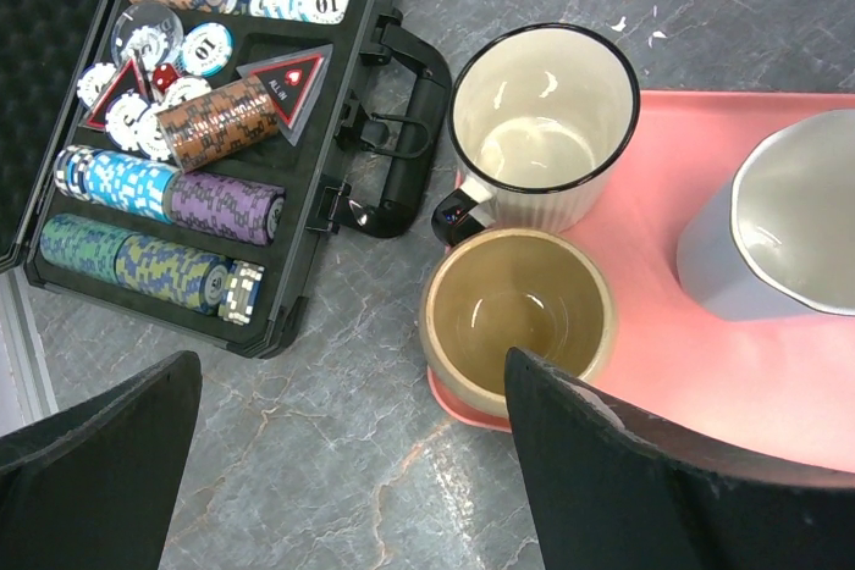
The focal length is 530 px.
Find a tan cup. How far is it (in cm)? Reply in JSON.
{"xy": [514, 293], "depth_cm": 33.0}
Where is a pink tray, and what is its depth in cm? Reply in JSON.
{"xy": [760, 383], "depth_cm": 29.4}
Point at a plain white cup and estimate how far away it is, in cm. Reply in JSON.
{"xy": [544, 106], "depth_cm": 32.4}
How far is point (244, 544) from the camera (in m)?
0.36
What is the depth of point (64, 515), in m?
0.08
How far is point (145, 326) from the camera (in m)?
0.41
